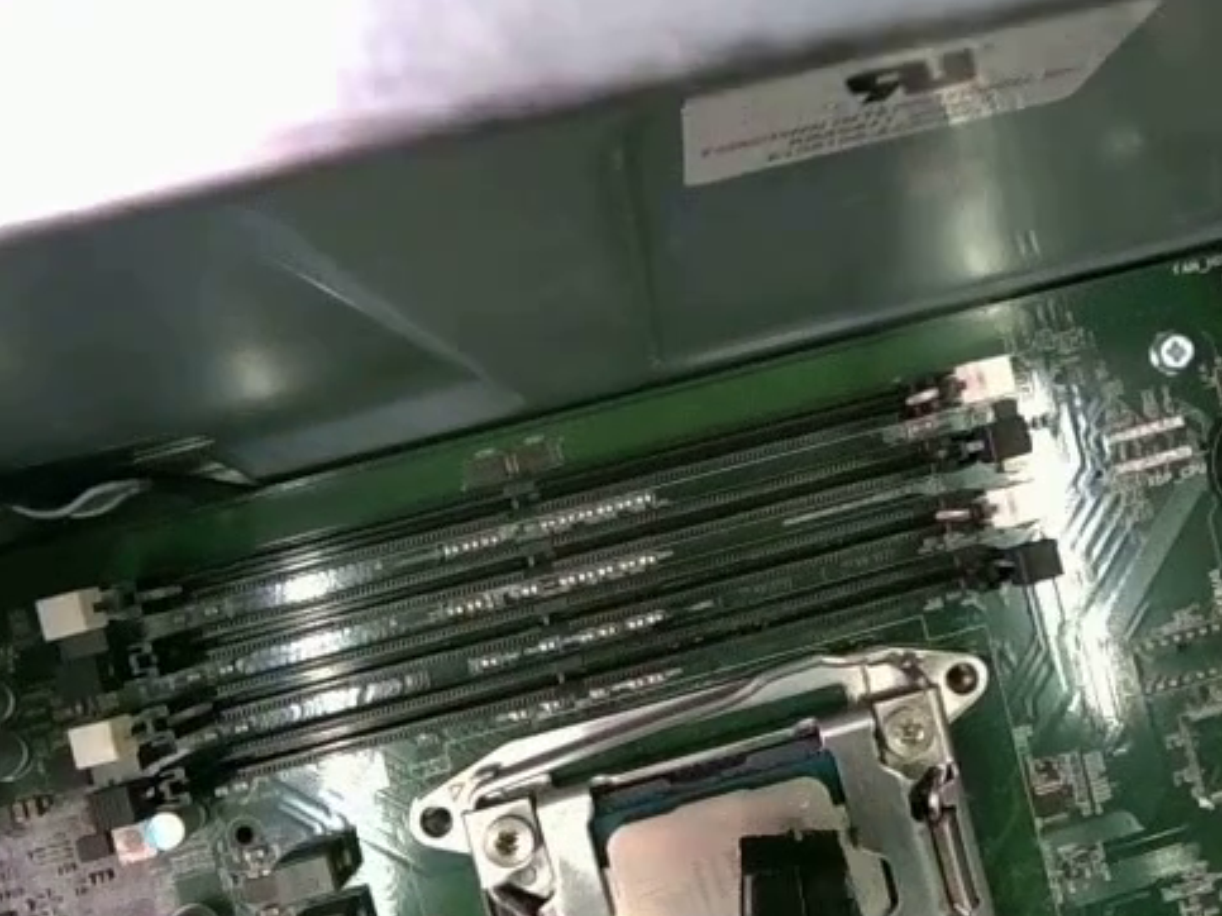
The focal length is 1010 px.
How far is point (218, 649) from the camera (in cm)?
16.7
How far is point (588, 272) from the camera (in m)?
0.09
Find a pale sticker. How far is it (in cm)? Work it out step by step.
Position in the image: (874, 99)
Opposite edges: (683, 145), (1121, 42)
Span in pixels = sqrt((1121 - 683)^2 + (145 - 42)^2) = 450 px
True span: about 3.0 cm
Distance = focal length * true span / span in pixels = 1010 * 3.0 / 450 = 6.7 cm
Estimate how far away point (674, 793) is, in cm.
16.8
